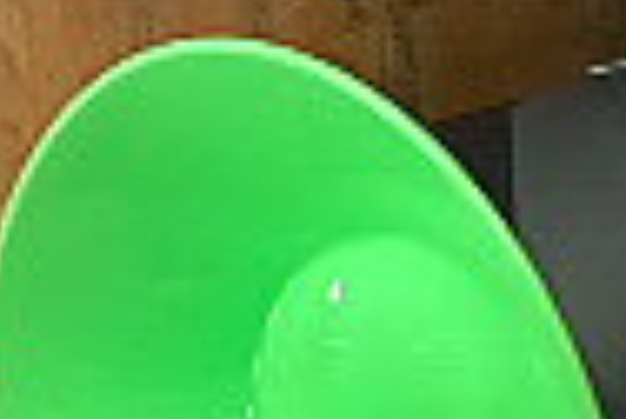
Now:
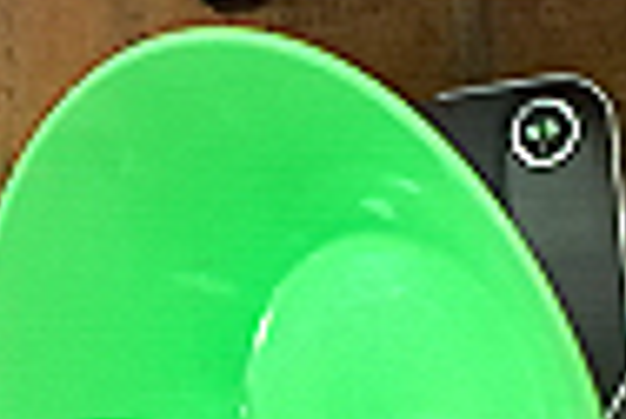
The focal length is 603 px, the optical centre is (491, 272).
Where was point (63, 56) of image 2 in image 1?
hidden
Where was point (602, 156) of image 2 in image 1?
out of view
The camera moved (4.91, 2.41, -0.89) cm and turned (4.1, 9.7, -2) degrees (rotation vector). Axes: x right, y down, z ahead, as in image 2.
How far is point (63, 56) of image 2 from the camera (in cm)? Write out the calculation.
In image 1: hidden, so can't triangulate
Estimated depth ≈ 106.5 cm
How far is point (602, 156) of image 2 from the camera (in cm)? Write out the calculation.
In image 1: out of view, so can't triangulate
Estimated depth ≈ 46.7 cm
